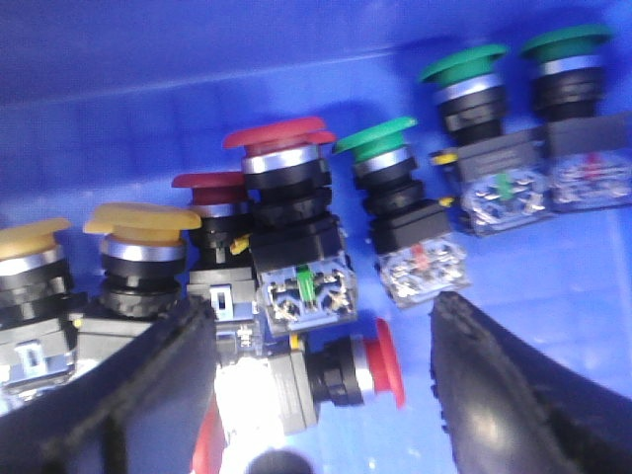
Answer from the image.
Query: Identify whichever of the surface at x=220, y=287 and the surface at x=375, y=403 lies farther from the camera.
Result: surface at x=375, y=403
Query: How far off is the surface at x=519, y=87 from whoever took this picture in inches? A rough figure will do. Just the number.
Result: 9
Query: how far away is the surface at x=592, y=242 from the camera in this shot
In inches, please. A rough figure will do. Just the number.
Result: 9
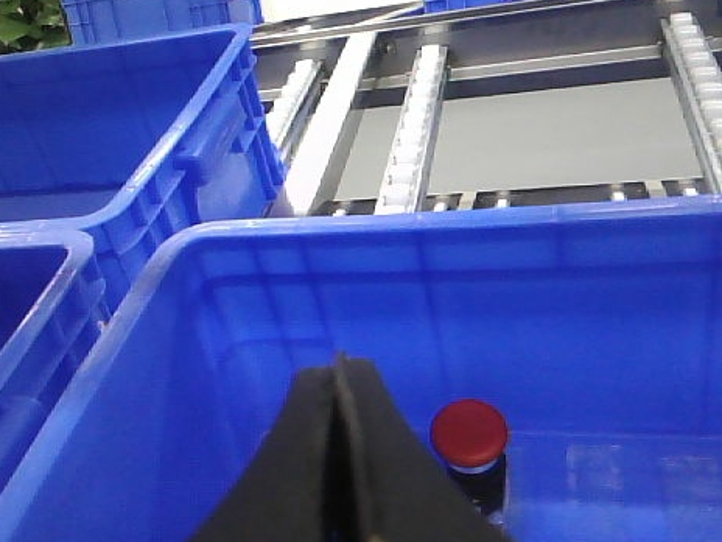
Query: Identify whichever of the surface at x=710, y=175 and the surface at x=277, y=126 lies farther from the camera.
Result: surface at x=277, y=126
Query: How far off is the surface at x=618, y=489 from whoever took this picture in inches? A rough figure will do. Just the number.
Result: 17
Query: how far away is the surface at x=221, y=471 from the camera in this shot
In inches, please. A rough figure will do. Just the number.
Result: 18
